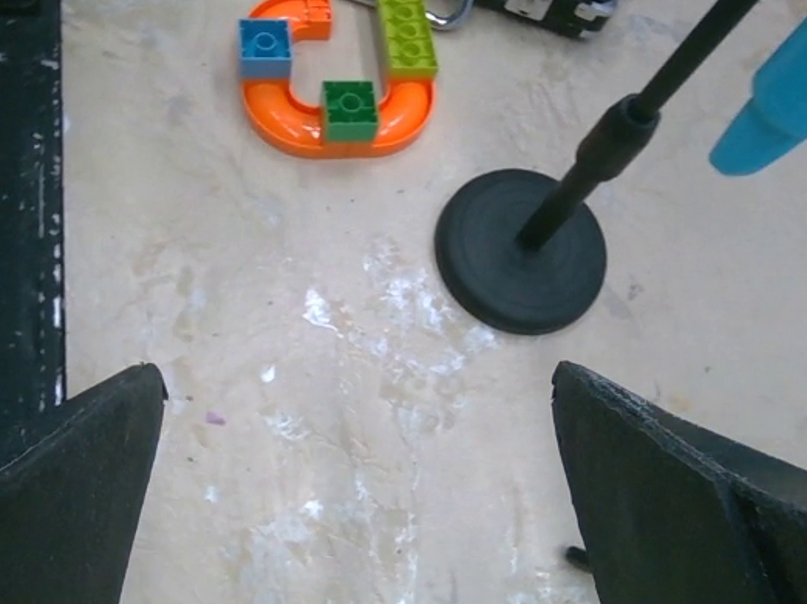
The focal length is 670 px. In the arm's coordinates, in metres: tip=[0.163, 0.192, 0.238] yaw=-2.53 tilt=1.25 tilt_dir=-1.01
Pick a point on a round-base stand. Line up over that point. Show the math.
Round-base stand: at (524, 289)
Going straight down, the gripper lands at: (294, 528)
Gap right in the image ~ 0.131 m
Gap up in the image ~ 0.135 m
Image right, in the arm's axes = (cos(yaw), sin(yaw)) = (cos(-2.53), sin(-2.53)) = (-0.819, -0.574)
Image up, in the arm's axes = (-sin(yaw), cos(yaw)) = (0.574, -0.819)
Move = gap right * image right + gap up * image up = 0.131 * (-0.819, -0.574) + 0.135 * (0.574, -0.819) = (-0.030, -0.186) m
Goal = tip + move = (0.163, 0.192) + (-0.030, -0.186) = (0.133, 0.006) m
Length of the move = sqrt((-0.030)**2 + (-0.186)**2) = 0.188 m
Lined up already (within 0.02 m)? 0.188 >= 0.02, so no
